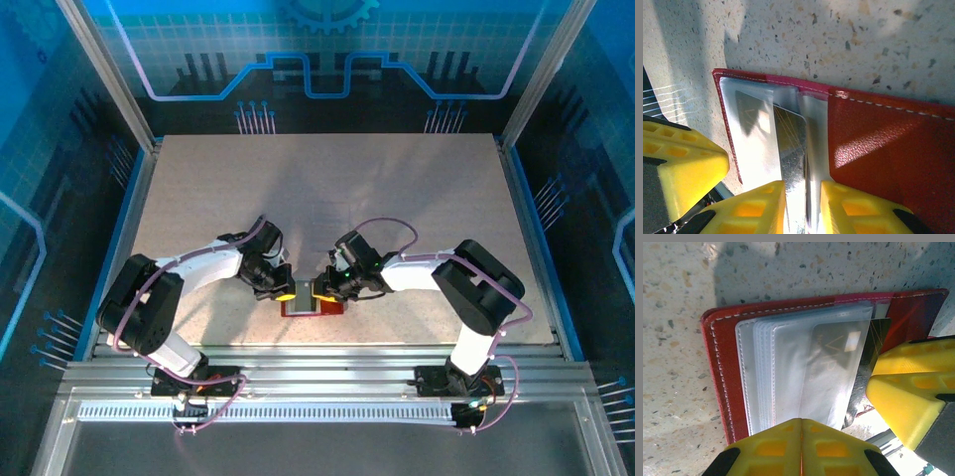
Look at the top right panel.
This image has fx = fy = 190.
<question>how far do I still have to push forward to be even with the shiny card at (789,142)
Answer in inches.</question>
<answer>0.3 in</answer>
<question>Could you tell me the side and height adjustment to line the gripper up with the shiny card at (789,142)? Answer in inches.</question>
<answer>0.2 in to the left, then 0.9 in up</answer>
